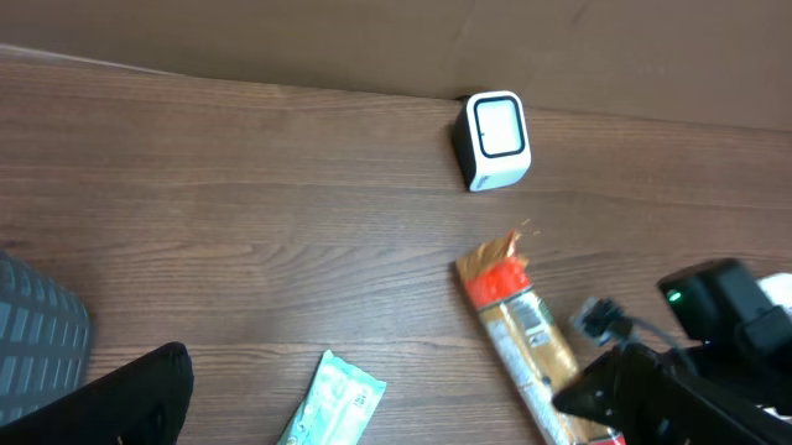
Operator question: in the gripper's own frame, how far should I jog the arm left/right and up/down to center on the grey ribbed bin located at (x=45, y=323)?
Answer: left: 0.304 m, down: 0.155 m
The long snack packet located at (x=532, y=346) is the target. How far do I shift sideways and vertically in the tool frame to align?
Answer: right: 0.159 m, down: 0.268 m
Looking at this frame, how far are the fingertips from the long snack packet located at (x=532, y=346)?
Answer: 0.427 m
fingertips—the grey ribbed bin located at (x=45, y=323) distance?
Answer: 0.395 m
